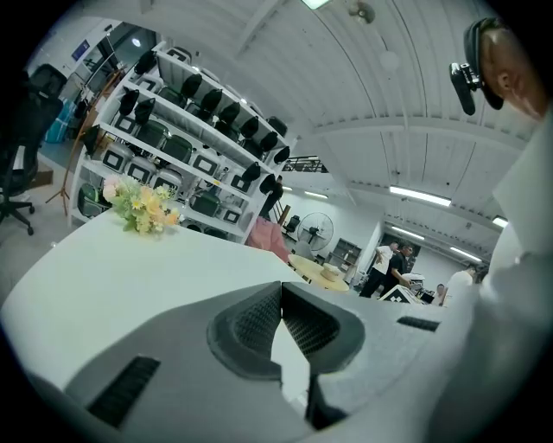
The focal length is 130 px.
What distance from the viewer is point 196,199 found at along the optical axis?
1266mm

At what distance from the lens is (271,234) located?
85.57 inches

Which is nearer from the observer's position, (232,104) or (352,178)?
(232,104)

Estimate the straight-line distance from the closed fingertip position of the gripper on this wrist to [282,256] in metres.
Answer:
1.890

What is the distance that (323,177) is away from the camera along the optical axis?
4.218 meters

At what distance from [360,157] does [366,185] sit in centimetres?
108.2

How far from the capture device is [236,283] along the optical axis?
1.088 feet

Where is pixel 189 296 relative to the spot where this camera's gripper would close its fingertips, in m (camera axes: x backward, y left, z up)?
(-0.094, 0.181, -0.097)

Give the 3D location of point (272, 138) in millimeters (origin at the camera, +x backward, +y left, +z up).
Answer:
(-1314, 64, 893)

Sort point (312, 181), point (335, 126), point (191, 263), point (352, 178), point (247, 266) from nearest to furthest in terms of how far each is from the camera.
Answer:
point (191, 263)
point (247, 266)
point (335, 126)
point (352, 178)
point (312, 181)

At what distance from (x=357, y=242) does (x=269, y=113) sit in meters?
4.210

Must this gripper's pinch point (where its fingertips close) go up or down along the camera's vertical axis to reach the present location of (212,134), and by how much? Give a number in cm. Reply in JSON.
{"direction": "up", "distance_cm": 86.9}

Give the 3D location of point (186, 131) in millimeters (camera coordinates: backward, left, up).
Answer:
(-1248, 1156, 1107)

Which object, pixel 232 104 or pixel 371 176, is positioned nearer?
pixel 232 104

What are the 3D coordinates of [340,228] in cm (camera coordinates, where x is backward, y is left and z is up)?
(-426.2, -217.0, -33.6)

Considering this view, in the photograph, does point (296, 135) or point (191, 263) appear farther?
point (296, 135)

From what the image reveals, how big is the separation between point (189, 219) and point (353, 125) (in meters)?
2.704

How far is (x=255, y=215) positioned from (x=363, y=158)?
8.296 ft

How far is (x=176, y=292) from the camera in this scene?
0.191 m

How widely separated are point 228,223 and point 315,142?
2.275 metres

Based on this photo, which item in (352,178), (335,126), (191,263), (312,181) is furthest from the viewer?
(312,181)

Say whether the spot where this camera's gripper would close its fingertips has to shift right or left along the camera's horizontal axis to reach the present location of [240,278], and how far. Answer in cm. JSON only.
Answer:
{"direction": "left", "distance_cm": 12.2}

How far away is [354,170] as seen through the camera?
287.1cm

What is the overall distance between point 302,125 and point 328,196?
10.878 ft

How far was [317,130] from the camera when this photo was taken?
84.90 inches

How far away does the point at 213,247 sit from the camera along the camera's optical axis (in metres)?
0.463

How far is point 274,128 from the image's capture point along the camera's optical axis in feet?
4.708
